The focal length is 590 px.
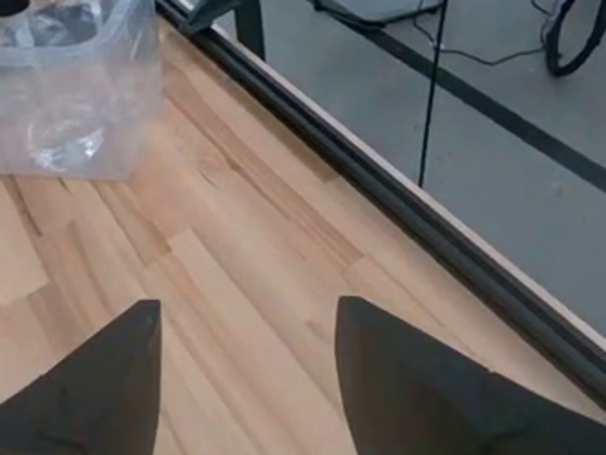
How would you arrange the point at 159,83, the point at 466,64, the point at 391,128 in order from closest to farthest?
1. the point at 159,83
2. the point at 391,128
3. the point at 466,64

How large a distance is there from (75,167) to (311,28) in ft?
5.927

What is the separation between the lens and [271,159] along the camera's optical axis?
52.8cm

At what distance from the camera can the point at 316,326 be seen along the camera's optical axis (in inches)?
16.62

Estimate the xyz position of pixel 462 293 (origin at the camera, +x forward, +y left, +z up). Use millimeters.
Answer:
(440, -109, -46)

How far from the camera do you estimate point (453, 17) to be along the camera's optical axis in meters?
2.175

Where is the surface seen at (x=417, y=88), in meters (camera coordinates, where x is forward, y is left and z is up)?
(1.928, -0.345, 0.433)

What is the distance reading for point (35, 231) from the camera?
478 millimetres

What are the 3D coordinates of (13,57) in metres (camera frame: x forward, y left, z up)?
(0.394, 0.207, 0.122)

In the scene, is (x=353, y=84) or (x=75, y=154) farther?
(x=353, y=84)

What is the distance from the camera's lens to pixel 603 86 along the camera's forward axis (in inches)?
74.98

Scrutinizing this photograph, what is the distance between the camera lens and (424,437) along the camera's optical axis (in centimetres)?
7.8

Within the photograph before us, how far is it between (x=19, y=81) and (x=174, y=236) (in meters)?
0.172

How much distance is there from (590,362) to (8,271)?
0.418m

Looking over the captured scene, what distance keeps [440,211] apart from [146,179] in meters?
0.247

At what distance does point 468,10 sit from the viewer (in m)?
2.196

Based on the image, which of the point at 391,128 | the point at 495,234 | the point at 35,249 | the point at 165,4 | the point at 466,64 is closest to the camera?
the point at 35,249

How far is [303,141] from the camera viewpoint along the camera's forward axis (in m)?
0.543

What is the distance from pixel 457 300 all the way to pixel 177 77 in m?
0.361

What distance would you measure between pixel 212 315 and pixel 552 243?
1.283 m

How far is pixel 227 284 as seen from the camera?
0.444 m

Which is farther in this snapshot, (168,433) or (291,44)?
(291,44)

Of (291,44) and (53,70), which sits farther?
(291,44)
